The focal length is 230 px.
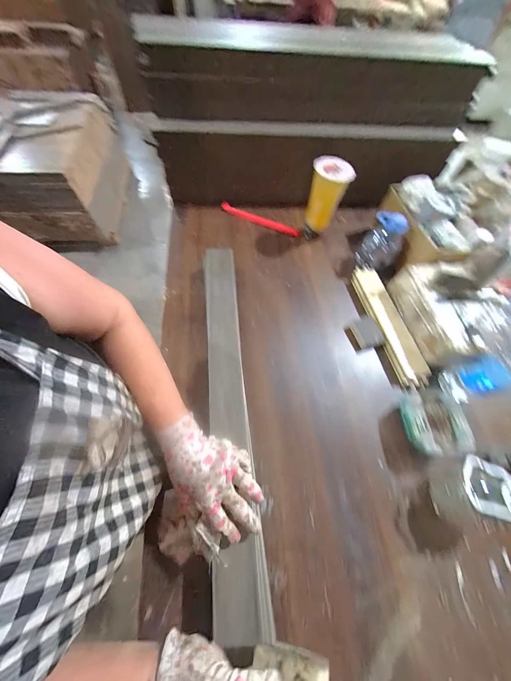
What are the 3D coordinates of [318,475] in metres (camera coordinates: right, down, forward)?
(0.118, 0.253, 0.433)

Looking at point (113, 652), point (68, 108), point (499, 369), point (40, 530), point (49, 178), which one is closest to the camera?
point (40, 530)

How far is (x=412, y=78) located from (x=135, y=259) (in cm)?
169.0

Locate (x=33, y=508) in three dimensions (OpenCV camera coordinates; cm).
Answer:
(-16.1, 12.2, 16.7)

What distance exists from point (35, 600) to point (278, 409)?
1.250 feet

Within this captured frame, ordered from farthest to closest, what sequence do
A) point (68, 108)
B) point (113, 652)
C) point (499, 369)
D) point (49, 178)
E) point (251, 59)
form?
1. point (68, 108)
2. point (49, 178)
3. point (251, 59)
4. point (499, 369)
5. point (113, 652)

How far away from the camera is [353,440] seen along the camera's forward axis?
1.485 feet

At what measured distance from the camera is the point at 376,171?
70.6cm

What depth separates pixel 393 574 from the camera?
0.358 m

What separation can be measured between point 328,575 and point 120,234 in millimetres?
2085

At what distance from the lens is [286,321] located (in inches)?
22.10

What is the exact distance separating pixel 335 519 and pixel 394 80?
3.305ft

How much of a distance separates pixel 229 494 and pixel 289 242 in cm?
62.9

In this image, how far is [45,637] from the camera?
0.182m

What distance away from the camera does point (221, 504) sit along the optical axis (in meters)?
0.292

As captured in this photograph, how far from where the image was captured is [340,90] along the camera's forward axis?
1.999 ft

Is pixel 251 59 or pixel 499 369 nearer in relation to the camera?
pixel 499 369

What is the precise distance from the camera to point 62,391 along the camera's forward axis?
19.3cm

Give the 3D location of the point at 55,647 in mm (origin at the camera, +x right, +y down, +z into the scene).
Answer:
(-164, 251, 188)

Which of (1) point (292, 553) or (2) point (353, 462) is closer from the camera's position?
(1) point (292, 553)

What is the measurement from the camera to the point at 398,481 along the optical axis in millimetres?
413

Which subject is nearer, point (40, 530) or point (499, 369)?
point (40, 530)

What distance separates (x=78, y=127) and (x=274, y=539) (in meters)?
2.351
